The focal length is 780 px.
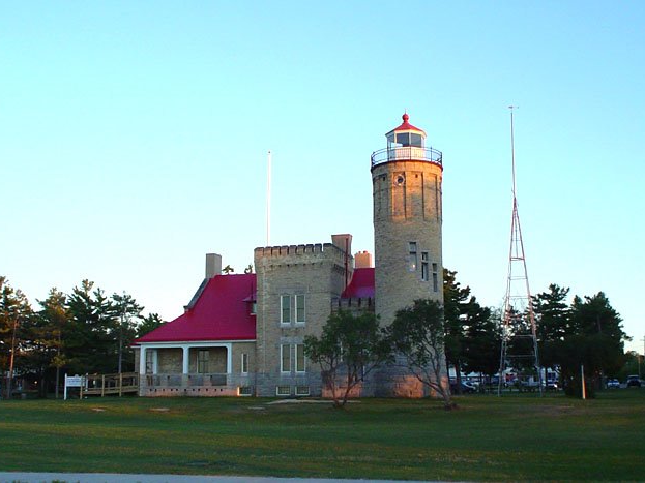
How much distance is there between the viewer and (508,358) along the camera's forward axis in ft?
228

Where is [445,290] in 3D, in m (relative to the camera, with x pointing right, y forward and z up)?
(11.02, 69.46, -4.35)

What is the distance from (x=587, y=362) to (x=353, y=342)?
18956 millimetres

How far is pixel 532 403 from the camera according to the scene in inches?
1566

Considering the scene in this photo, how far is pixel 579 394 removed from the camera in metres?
50.2

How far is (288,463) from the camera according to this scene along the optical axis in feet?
54.7

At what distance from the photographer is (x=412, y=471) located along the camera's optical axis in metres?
15.4

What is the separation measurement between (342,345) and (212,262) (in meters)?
23.2

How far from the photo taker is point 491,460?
56.6 ft

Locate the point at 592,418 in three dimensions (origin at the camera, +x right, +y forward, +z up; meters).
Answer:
(10.86, 31.20, -7.12)

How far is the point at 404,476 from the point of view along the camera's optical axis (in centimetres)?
1458

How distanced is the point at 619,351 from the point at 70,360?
4246cm

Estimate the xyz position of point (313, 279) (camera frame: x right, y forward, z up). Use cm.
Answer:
(-64, 5360, -264)

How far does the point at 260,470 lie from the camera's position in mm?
15668

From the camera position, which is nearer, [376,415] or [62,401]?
[376,415]

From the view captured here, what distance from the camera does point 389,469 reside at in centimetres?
1576

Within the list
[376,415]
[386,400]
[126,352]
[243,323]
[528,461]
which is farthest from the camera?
[126,352]

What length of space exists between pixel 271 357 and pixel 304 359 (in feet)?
7.85

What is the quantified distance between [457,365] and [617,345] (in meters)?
17.6

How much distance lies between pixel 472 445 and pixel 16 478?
11967mm

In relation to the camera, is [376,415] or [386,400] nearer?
[376,415]

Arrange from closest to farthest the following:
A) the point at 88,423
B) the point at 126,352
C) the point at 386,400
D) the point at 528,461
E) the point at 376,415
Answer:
the point at 528,461 < the point at 88,423 < the point at 376,415 < the point at 386,400 < the point at 126,352

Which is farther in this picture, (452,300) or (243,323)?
(452,300)
